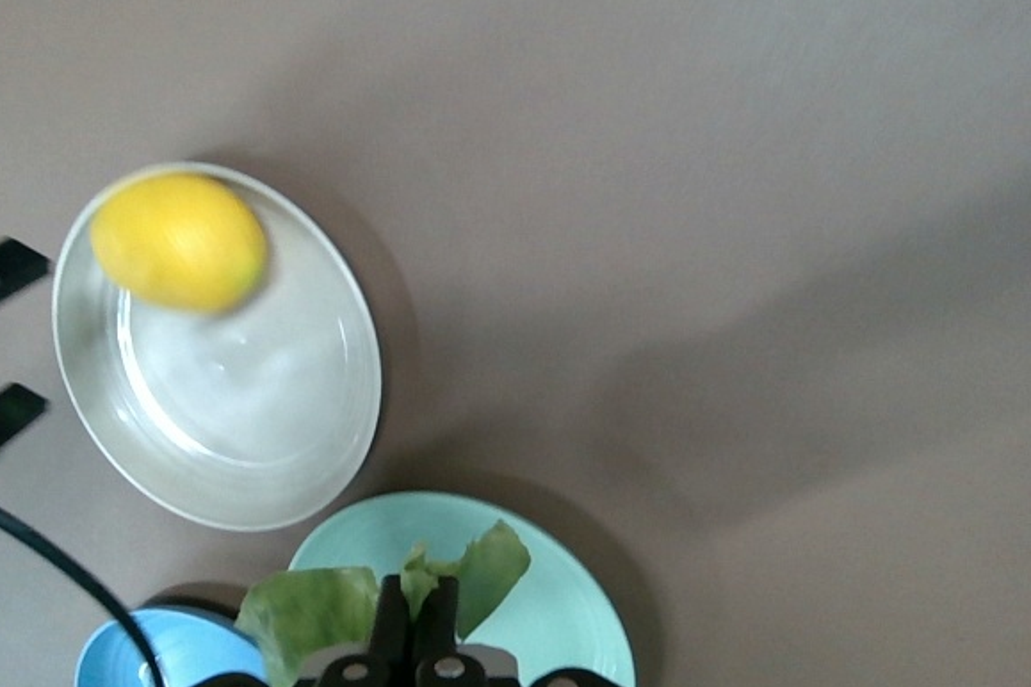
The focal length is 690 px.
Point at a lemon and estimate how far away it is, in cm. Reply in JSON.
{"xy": [173, 235], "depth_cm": 31.8}
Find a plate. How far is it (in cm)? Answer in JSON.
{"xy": [237, 417], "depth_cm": 37.2}
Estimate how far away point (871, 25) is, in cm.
25.4
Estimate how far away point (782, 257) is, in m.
0.284
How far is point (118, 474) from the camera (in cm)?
42.4
